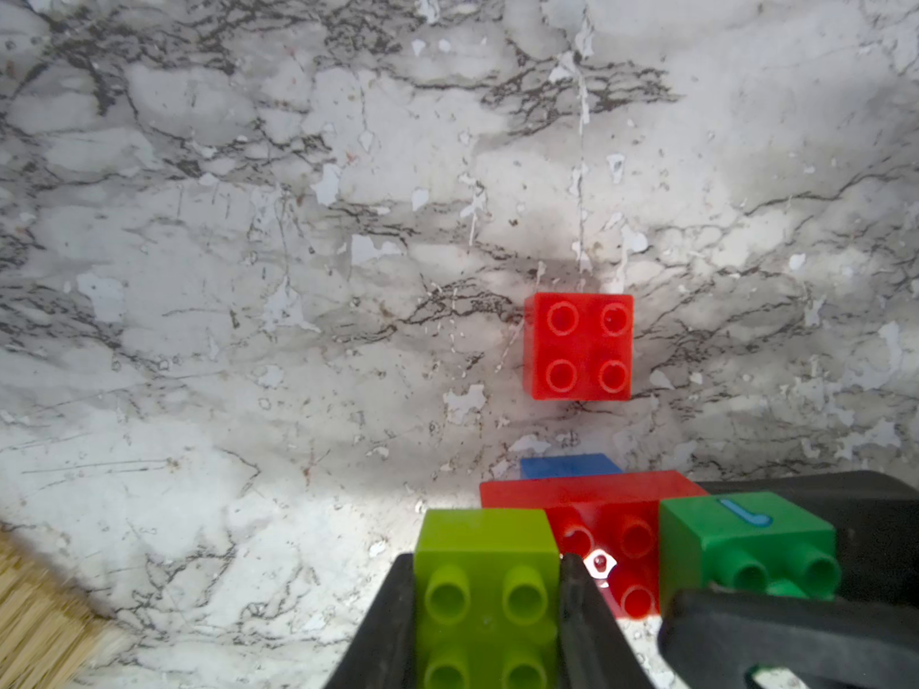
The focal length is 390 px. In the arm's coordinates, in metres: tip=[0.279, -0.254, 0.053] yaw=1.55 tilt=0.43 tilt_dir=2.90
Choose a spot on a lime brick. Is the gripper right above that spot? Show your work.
Lime brick: pixel (485, 595)
Spot straight below the gripper: (480, 570)
Gap right in the picture ~ 0.000 m
Gap up in the picture ~ 0.005 m (measured in the arm's xy plane; from this camera angle, the point appears below the landing spot)
Picture right, in the arm's axes = (cos(yaw), sin(yaw)) = (cos(1.55), sin(1.55)) = (0.021, 1.000)
Picture up, in the arm's axes = (-sin(yaw), cos(yaw)) = (-1.000, 0.021)
Move = gap right * picture right + gap up * picture up = 0.000 * (0.021, 1.000) + 0.005 * (-1.000, 0.021) = (-0.005, 0.000) m
Goal = tip + move = (0.279, -0.254) + (-0.005, 0.000) = (0.274, -0.254) m
Distance to move = sqrt((-0.005)**2 + 0.000**2) = 0.005 m
Lined up (within 0.02 m)? 0.005 < 0.02, so yes
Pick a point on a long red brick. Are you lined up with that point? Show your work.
Long red brick: pixel (591, 498)
Spot straight below the gripper: (480, 570)
Gap right in the picture ~ 0.032 m
Gap up in the picture ~ 0.013 m
Picture right, in the arm's axes = (cos(yaw), sin(yaw)) = (cos(1.55), sin(1.55)) = (0.021, 1.000)
Picture up, in the arm's axes = (-sin(yaw), cos(yaw)) = (-1.000, 0.021)
Move = gap right * picture right + gap up * picture up = 0.032 * (0.021, 1.000) + 0.013 * (-1.000, 0.021) = (-0.012, 0.032) m
Goal = tip + move = (0.279, -0.254) + (-0.012, 0.032) = (0.267, -0.222) m
Distance to move = sqrt((-0.012)**2 + 0.032**2) = 0.034 m
Lined up (within 0.02 m)? 0.034 >= 0.02, so no
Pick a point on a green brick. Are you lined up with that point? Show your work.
Green brick: pixel (746, 549)
Spot straight below the gripper: (480, 570)
Gap right in the picture ~ 0.055 m
Gap up in the picture ~ 0.012 m
Picture right, in the arm's axes = (cos(yaw), sin(yaw)) = (cos(1.55), sin(1.55)) = (0.021, 1.000)
Picture up, in the arm's axes = (-sin(yaw), cos(yaw)) = (-1.000, 0.021)
Move = gap right * picture right + gap up * picture up = 0.055 * (0.021, 1.000) + 0.012 * (-1.000, 0.021) = (-0.011, 0.055) m
Goal = tip + move = (0.279, -0.254) + (-0.011, 0.055) = (0.268, -0.199) m
Distance to move = sqrt((-0.011)**2 + 0.055**2) = 0.056 m
Lined up (within 0.02 m)? 0.056 >= 0.02, so no
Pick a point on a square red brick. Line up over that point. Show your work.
Square red brick: pixel (579, 345)
Spot straight below the gripper: (480, 570)
Gap right in the picture ~ 0.033 m
Gap up in the picture ~ 0.051 m
Picture right, in the arm's axes = (cos(yaw), sin(yaw)) = (cos(1.55), sin(1.55)) = (0.021, 1.000)
Picture up, in the arm's axes = (-sin(yaw), cos(yaw)) = (-1.000, 0.021)
Move = gap right * picture right + gap up * picture up = 0.033 * (0.021, 1.000) + 0.051 * (-1.000, 0.021) = (-0.050, 0.034) m
Goal = tip + move = (0.279, -0.254) + (-0.050, 0.034) = (0.229, -0.220) m
Distance to move = sqrt((-0.050)**2 + 0.034**2) = 0.060 m
Lined up before moving (within 0.02 m)? 0.060 >= 0.02, so no
